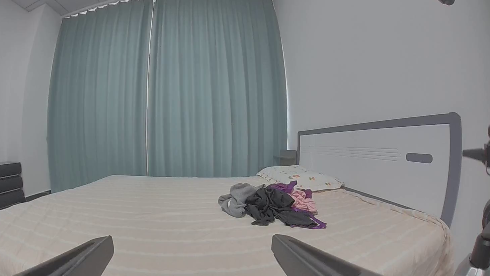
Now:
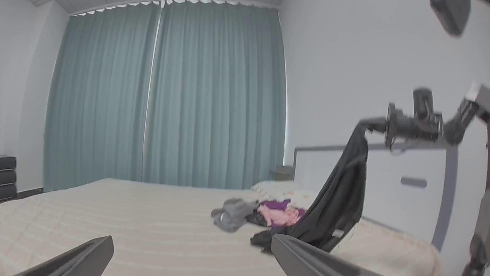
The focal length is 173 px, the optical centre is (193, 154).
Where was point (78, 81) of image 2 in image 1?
[76, 82]
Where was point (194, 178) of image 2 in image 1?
[199, 168]
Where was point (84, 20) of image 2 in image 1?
[77, 21]
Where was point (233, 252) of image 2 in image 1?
[242, 235]
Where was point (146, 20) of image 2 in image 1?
[139, 16]
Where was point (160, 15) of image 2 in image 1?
[153, 9]
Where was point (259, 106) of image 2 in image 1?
[259, 93]
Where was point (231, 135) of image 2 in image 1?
[233, 123]
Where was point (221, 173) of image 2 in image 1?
[226, 162]
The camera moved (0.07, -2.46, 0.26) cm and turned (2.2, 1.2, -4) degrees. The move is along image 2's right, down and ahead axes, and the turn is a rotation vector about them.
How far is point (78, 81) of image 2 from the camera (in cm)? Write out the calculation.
Match in image 1: (76, 82)
Lens distortion: too large to triangulate
Depth ≈ 205.9 cm
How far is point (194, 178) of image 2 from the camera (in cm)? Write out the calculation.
Match in image 1: (199, 168)
Lens distortion: small
With the camera's turn undone = (199, 168) rotated by (-2.2, -1.2, 4) degrees = (194, 175)
Parallax in y = 175 − 178 = -3 px, too small to triangulate
Depth ≈ 202.0 cm
